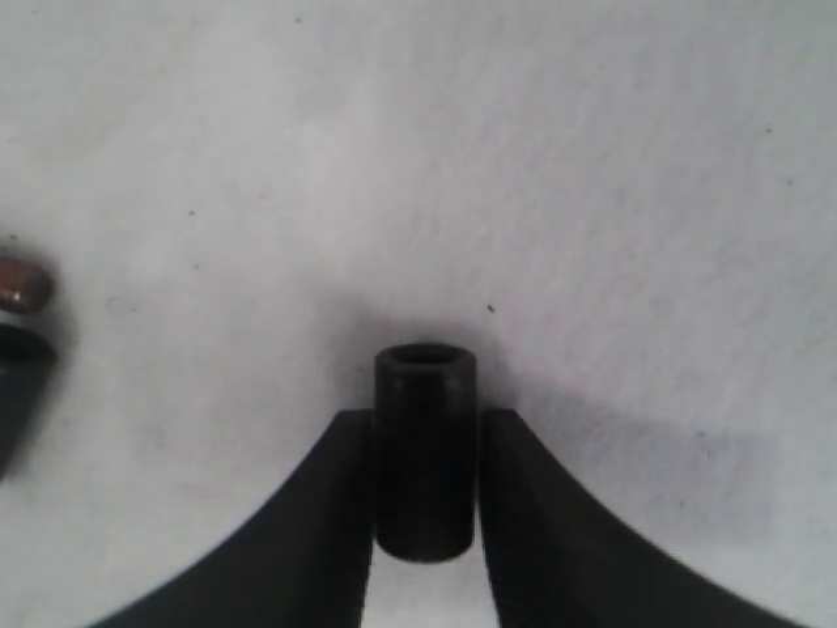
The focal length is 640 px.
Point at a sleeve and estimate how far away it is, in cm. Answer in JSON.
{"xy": [424, 459], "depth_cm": 10.3}
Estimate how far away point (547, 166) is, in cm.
11.3
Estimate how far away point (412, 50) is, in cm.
11.2
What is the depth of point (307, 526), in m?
0.078
